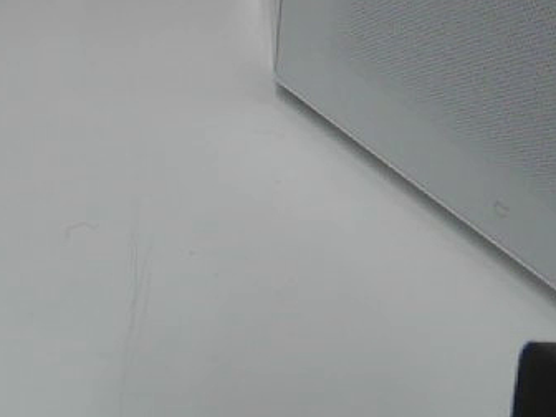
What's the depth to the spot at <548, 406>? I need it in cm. It's roughly 11.3 cm from the lens.
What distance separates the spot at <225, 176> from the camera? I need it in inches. The spot at <225, 176> sits about 19.3 in away.
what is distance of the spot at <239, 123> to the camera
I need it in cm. Looks like 52.0 cm.
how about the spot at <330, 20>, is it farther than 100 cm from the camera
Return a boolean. false
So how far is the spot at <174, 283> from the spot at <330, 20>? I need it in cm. That's roughly 17.1 cm.
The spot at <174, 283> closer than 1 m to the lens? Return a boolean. true
